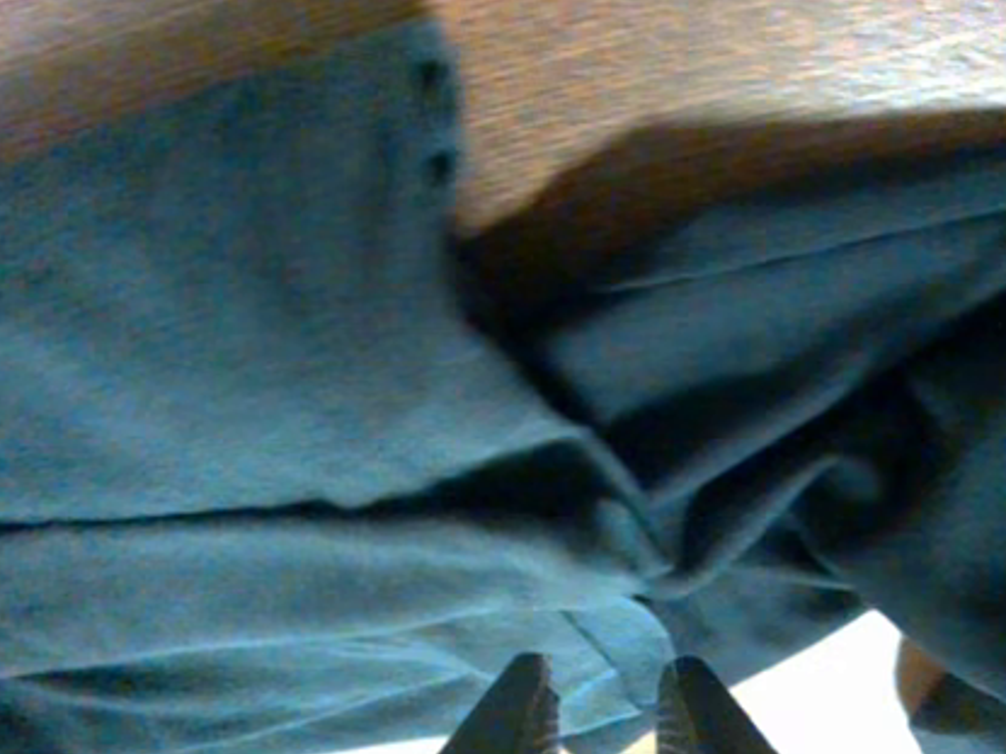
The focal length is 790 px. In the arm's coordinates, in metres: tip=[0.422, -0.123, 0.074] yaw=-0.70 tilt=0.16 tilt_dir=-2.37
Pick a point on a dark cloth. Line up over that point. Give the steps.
Dark cloth: pixel (968, 393)
Spot straight below the gripper: (609, 448)
Gap right in the image: about 0.058 m
Gap up in the image: about 0.012 m
Image right, in the arm's axes = (cos(yaw), sin(yaw)) = (cos(-0.70), sin(-0.70)) = (0.765, -0.644)
Image up, in the arm's axes = (-sin(yaw), cos(yaw)) = (0.644, 0.765)
Move = gap right * image right + gap up * image up = 0.058 * (0.765, -0.644) + 0.012 * (0.644, 0.765) = (0.052, -0.028) m
Goal = tip + move = (0.422, -0.123) + (0.052, -0.028) = (0.474, -0.151) m
Distance to move = sqrt(0.052^2 + (-0.028)^2) = 0.059 m
Lined up to begin with (within 0.02 m)? 0.059 >= 0.02, so no
